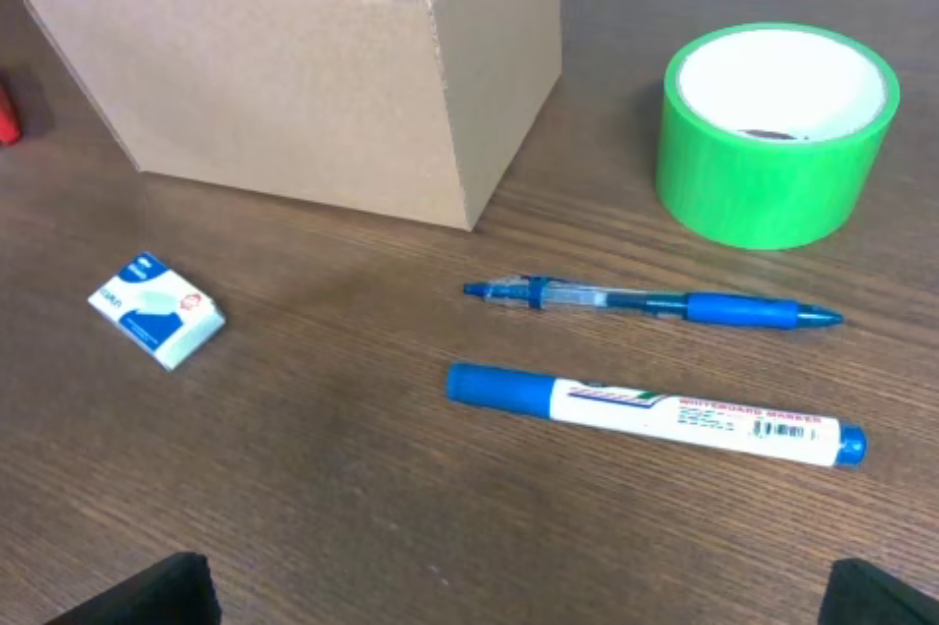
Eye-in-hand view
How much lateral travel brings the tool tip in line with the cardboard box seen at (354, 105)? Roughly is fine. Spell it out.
Left by seven centimetres.
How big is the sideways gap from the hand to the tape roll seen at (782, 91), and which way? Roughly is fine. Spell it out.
Right by twelve centimetres.
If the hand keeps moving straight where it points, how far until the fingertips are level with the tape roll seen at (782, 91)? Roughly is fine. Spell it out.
Twenty-four centimetres.
